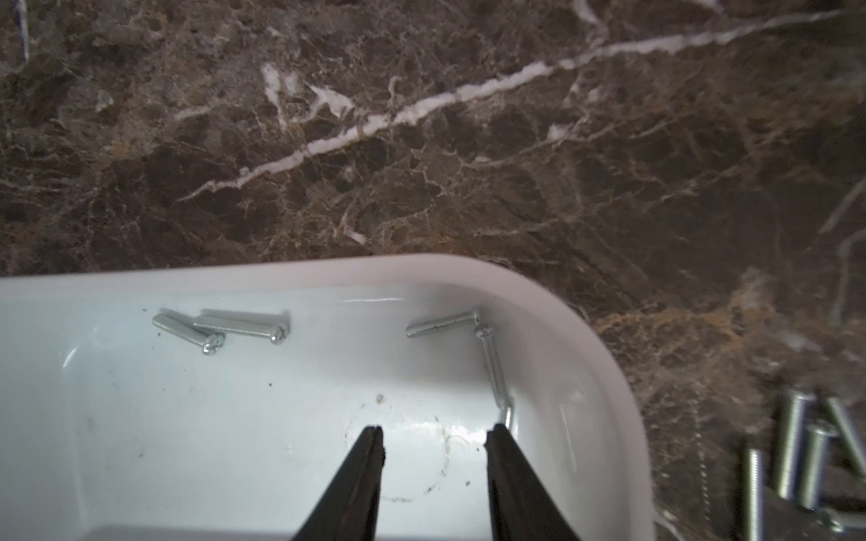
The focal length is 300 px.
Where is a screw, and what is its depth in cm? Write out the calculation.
Location: (209, 342)
Edges: (152, 322), (220, 347)
Span in the image = sqrt((220 - 152)**2 + (347 - 322)**2) = 72 px
Physical span ~ 3.6 cm
Distance = focal length * physical span / span in the image = 300 * 3.6 / 72 = 15.0 cm
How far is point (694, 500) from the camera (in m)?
0.129
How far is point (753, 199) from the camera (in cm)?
12.0
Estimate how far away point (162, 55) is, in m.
0.140
